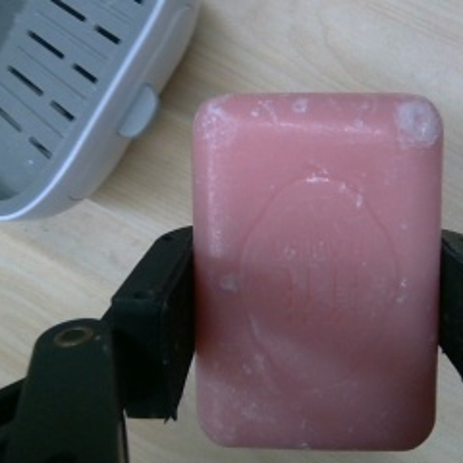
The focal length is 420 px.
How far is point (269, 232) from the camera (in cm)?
8.2
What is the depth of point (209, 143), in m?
0.081
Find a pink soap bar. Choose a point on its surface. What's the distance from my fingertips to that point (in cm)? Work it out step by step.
Where the fingertips would meet: pixel (310, 255), depth ≈ 11.2 cm
Pink soap bar: pixel (319, 164), depth ≈ 8.0 cm
Ahead = object depth − fingertip depth = 8.0 − 11.2 = -3.2 cm
Right of the fingertips ≈ -0.1 cm
Down from the fingertips ≈ -1.9 cm
Distance = √(ahead² + right² + down²) = √((-3.2)² + (-0.1)² + (-1.9)²) = 3.7 cm
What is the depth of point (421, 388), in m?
0.085
